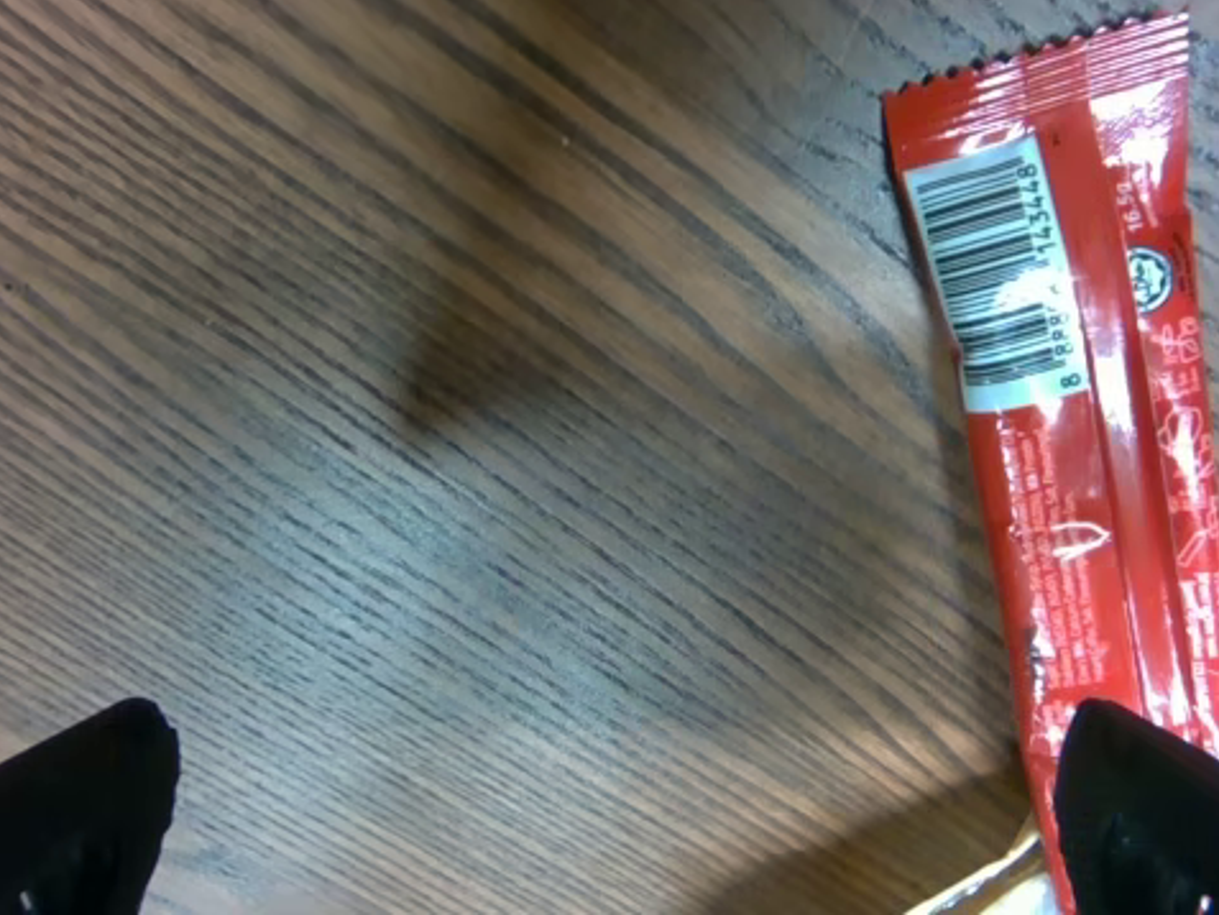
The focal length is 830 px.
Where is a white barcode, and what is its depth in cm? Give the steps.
Location: (985, 208)
Edge pixels: (970, 158), (1036, 402)
Size in pixels = √((1036 - 970)² + (402 - 158)²) = 253 px
Physical size ≈ 3.2 cm
Depth = focal length × physical size / size in pixels = 830 × 3.2 / 253 = 10.5 cm
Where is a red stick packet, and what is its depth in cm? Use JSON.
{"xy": [1041, 139], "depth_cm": 10.0}
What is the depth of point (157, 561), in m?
0.139
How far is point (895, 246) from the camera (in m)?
0.110
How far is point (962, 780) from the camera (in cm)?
14.2
